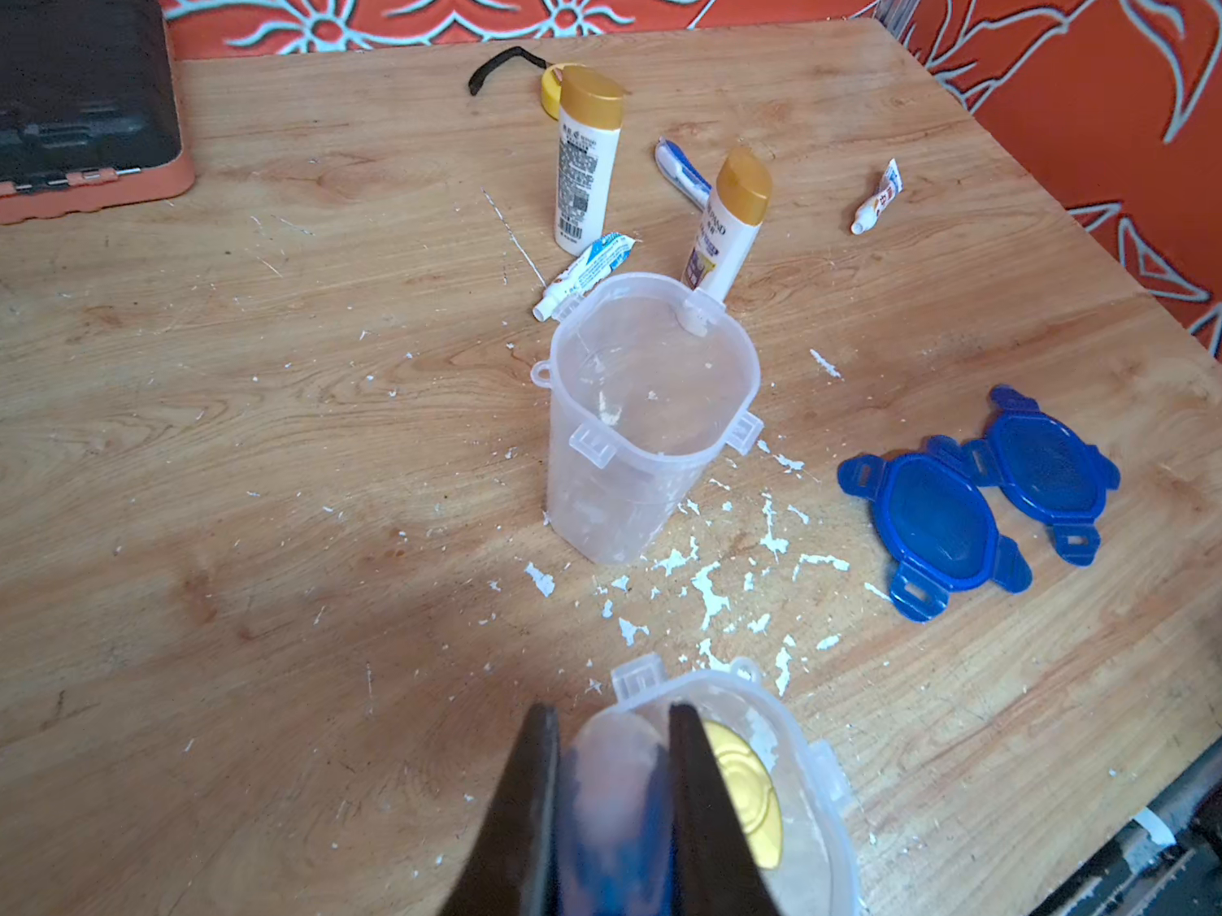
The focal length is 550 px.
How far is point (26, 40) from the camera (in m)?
0.342
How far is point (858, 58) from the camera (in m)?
0.646
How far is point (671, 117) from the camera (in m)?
0.525
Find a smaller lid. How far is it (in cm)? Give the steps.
Pixel: (590, 93)
Endpoints: (560, 94), (623, 100)
Apparent size = √((623 − 560)² + (100 − 94)²) = 63 px
True size ≈ 3.8 cm
Depth = focal length × true size ÷ apparent size = 550 × 3.8 ÷ 63 = 33.2 cm
